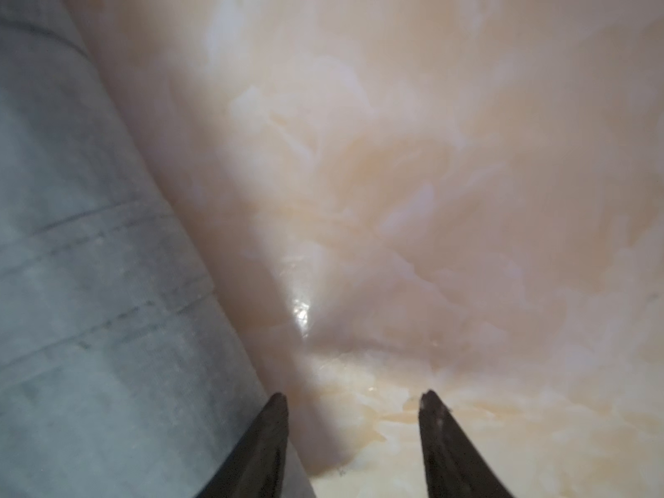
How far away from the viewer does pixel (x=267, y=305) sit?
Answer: 0.114 metres
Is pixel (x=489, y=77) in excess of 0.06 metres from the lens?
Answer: yep
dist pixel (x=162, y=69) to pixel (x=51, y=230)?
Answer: 0.057 metres
